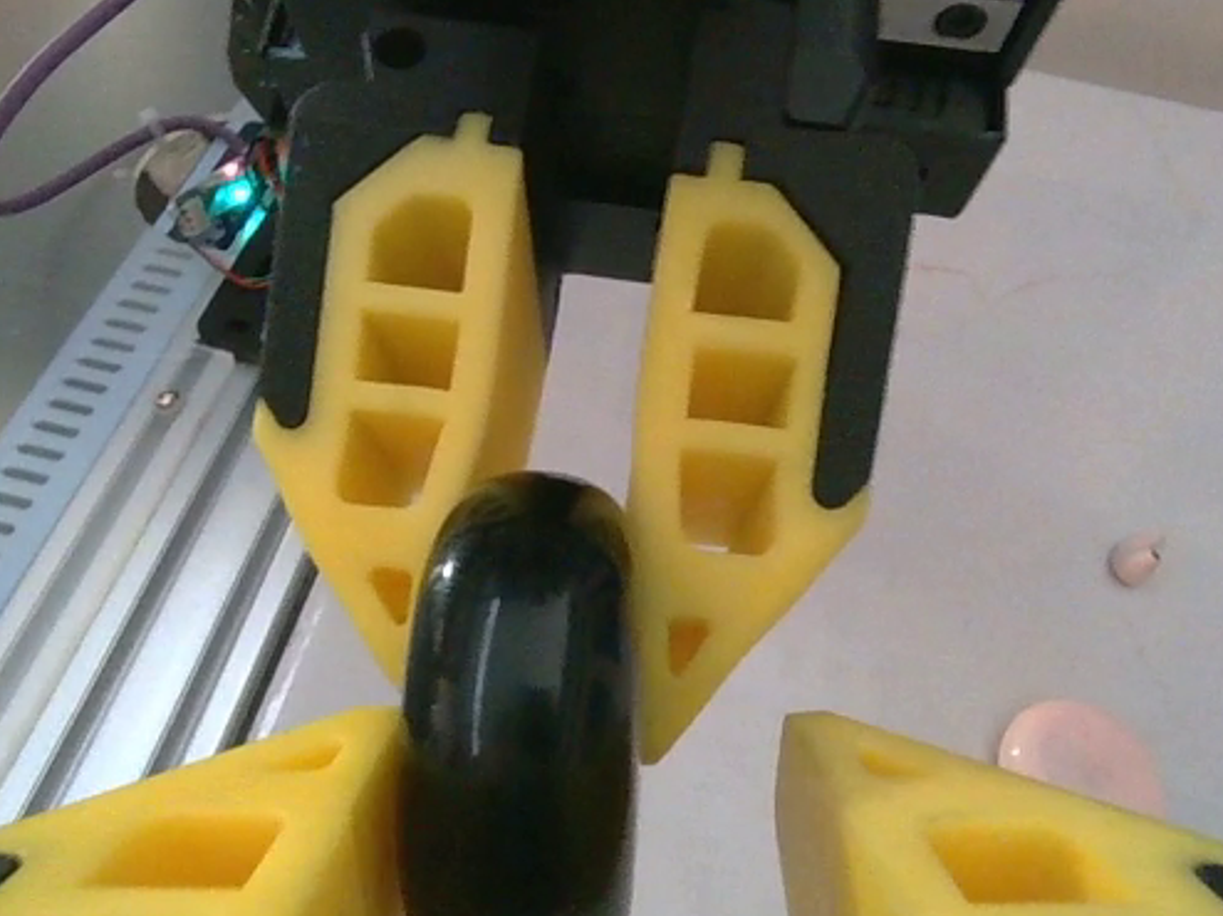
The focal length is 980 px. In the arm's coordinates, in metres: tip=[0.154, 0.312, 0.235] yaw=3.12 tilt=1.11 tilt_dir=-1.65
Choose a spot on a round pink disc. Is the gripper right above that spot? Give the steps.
Round pink disc: at (1078, 751)
Where the gripper would land: (600, 756)
Offset right in the image ≈ 0.181 m
Offset up in the image ≈ 0.070 m
Image right, in the arm's axes = (cos(yaw), sin(yaw)) = (cos(3.12), sin(3.12)) = (-1.000, 0.022)
Image up, in the arm's axes = (-sin(yaw), cos(yaw)) = (-0.022, -1.000)
Move = offset right × image right + offset up × image up = 0.181 × (-1.000, 0.022) + 0.070 × (-0.022, -1.000) = (-0.183, -0.066) m
Target = tip + move = (0.154, 0.312) + (-0.183, -0.066) = (-0.029, 0.246) m
Length of the move = √((-0.183)² + (-0.066)²) = 0.195 m
Lined up (within 0.02 m)? 0.195 ≥ 0.02, so no
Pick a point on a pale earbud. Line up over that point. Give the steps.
Pale earbud: at (1137, 555)
Where the gripper would land: (600, 756)
Offset right in the image ≈ 0.233 m
Offset up in the image ≈ 0.148 m
Image right, in the arm's axes = (cos(yaw), sin(yaw)) = (cos(3.12), sin(3.12)) = (-1.000, 0.022)
Image up, in the arm's axes = (-sin(yaw), cos(yaw)) = (-0.022, -1.000)
Move = offset right × image right + offset up × image up = 0.233 × (-1.000, 0.022) + 0.148 × (-0.022, -1.000) = (-0.236, -0.143) m
Target = tip + move = (0.154, 0.312) + (-0.236, -0.143) = (-0.082, 0.169) m
Length of the move = √((-0.236)² + (-0.143)²) = 0.276 m
Lined up already (within 0.02 m)? 0.276 ≥ 0.02, so no
